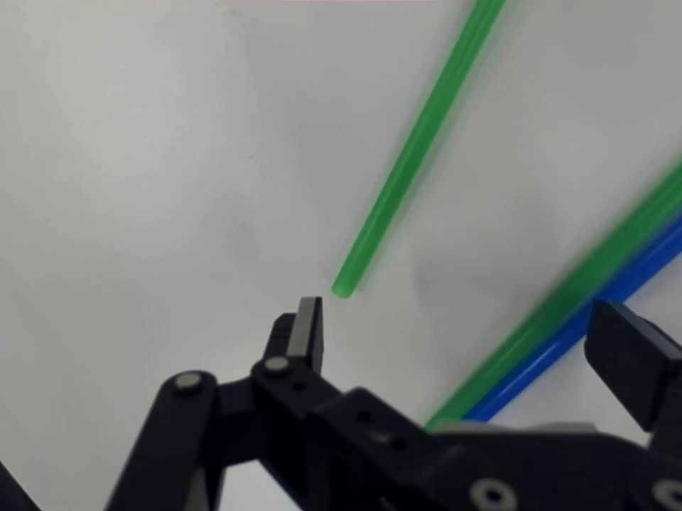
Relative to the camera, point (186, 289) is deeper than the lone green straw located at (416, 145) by 0.055m.
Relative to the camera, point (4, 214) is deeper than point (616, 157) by 0.085m.
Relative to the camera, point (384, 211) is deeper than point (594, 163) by 0.024m.
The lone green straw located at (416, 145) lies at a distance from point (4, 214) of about 0.193m.
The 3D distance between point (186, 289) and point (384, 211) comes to 0.098m.
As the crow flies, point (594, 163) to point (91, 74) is 0.181m.
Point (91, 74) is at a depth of 0.187m.
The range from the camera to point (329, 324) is 0.197m.
